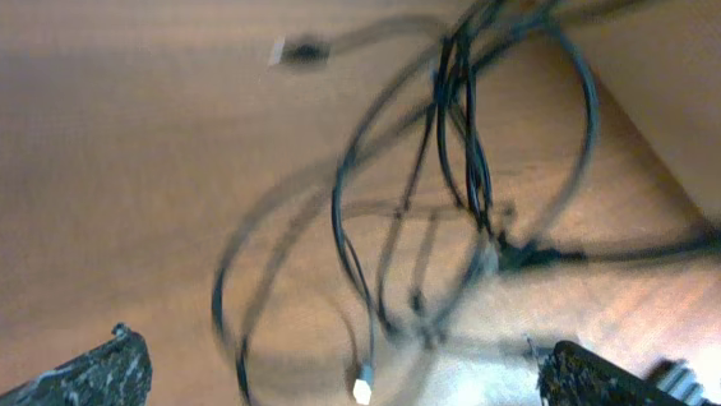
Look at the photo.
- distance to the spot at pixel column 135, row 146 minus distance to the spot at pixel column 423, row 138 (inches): -6.7
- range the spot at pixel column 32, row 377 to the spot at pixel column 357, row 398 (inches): 9.9
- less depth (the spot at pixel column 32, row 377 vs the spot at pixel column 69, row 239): spot at pixel column 32, row 377
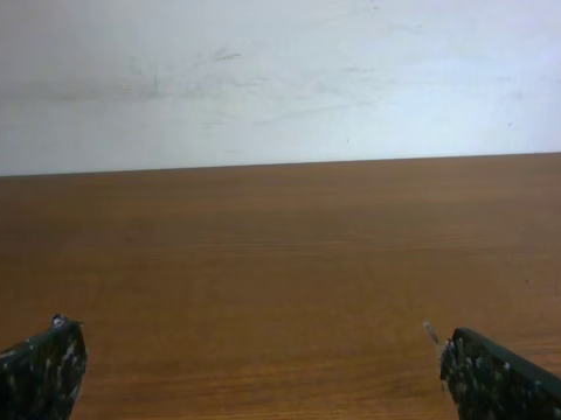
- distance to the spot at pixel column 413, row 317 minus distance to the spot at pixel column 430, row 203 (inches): -6.8
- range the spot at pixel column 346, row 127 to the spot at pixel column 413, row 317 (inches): 14.0
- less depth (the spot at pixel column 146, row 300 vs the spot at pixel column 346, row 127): spot at pixel column 146, row 300
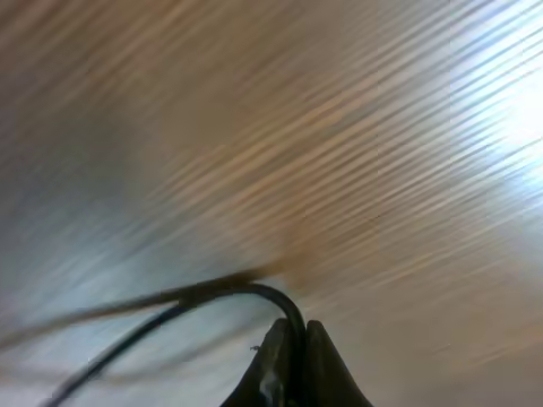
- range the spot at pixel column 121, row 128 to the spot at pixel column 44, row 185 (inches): 0.9
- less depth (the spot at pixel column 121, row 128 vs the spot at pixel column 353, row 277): spot at pixel column 121, row 128
